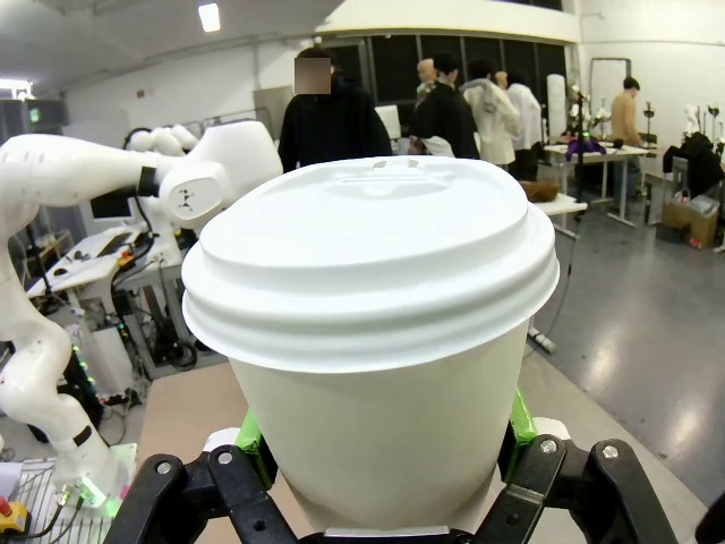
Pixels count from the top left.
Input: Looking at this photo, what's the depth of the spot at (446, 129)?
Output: Approximately 2.811m
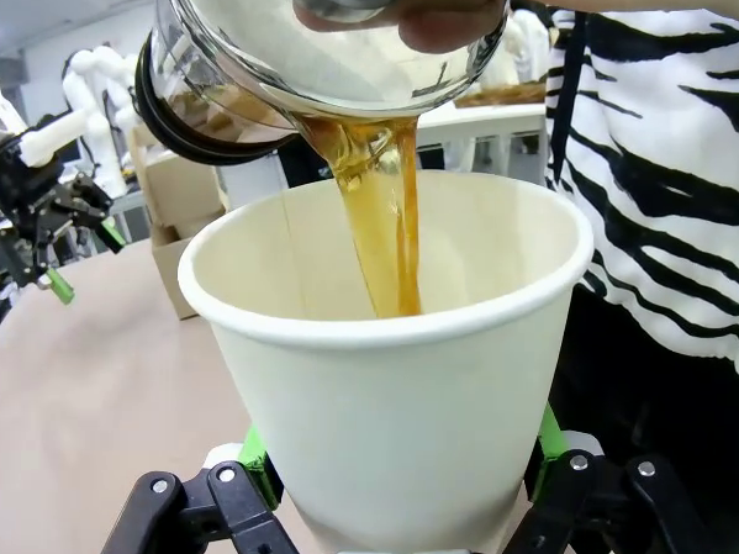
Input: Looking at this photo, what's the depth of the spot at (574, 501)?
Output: Approximately 0.079m
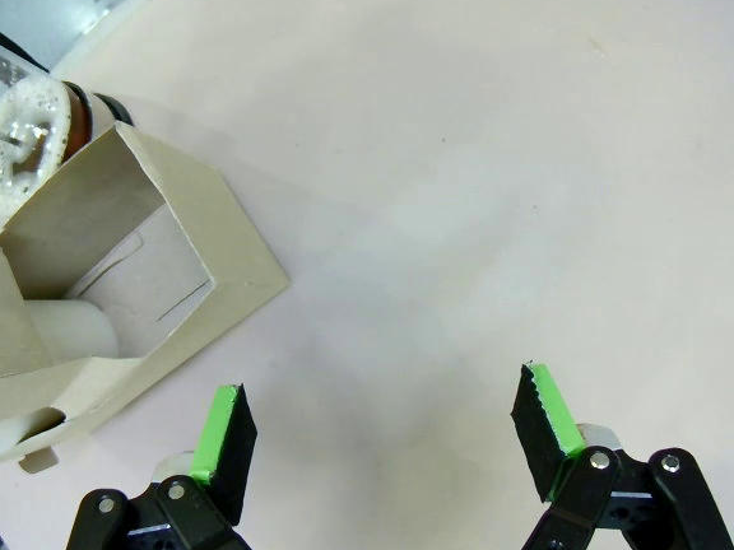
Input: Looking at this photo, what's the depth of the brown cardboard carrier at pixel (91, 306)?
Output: Approximately 0.254m
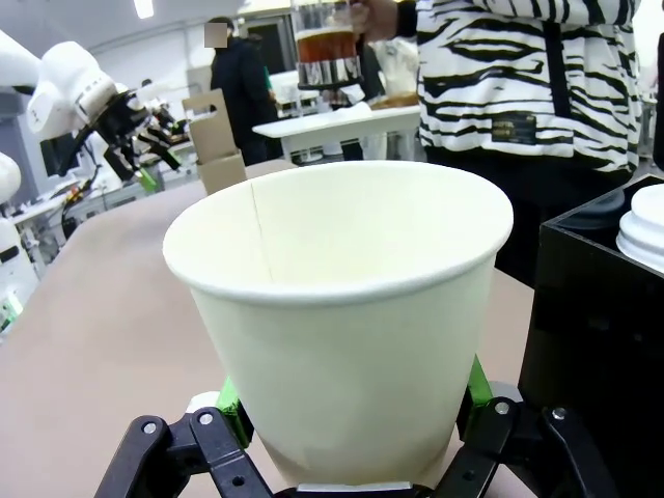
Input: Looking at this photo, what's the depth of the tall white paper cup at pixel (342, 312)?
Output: Approximately 0.062m
